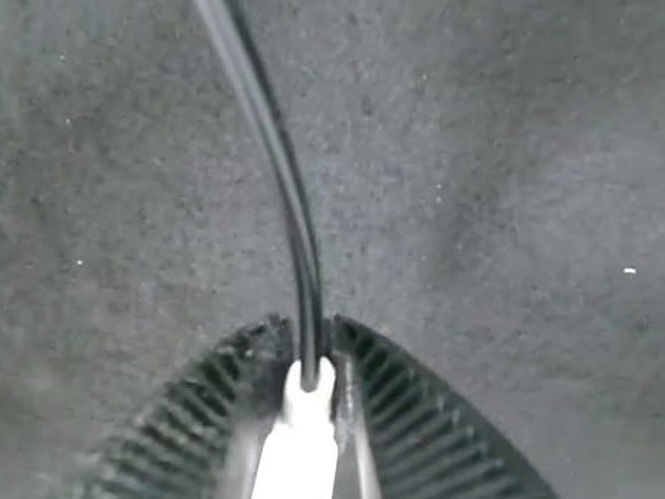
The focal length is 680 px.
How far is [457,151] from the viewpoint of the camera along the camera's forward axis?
0.157 meters

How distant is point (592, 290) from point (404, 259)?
1.93 inches

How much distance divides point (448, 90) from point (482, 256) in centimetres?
4.4

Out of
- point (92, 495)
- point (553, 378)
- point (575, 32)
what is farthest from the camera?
point (553, 378)

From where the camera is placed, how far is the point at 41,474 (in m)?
0.226

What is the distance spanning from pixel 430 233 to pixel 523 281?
2.8 centimetres

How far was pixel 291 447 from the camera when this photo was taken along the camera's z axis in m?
0.127

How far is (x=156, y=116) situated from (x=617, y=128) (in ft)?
0.343

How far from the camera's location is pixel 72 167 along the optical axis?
166mm

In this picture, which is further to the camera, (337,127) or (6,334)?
(6,334)

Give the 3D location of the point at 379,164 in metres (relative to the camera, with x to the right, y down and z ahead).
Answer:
(0.011, -0.020, 0.160)

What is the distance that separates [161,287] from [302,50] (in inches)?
2.95

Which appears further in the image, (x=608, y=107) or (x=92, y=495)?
(x=608, y=107)

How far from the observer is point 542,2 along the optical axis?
0.139 m

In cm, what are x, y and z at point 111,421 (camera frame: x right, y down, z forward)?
(-6.7, 5.2, 21.0)

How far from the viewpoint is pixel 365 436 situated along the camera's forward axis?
3.90 inches

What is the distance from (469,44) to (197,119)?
63 mm

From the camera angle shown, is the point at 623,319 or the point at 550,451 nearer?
the point at 623,319

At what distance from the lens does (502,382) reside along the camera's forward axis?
0.192m

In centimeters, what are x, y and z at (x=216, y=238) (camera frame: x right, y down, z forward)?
(-2.9, -0.3, 17.4)

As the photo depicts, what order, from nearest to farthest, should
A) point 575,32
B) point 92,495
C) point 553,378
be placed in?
point 92,495 < point 575,32 < point 553,378

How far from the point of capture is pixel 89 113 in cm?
15.9

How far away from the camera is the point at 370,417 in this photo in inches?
4.04
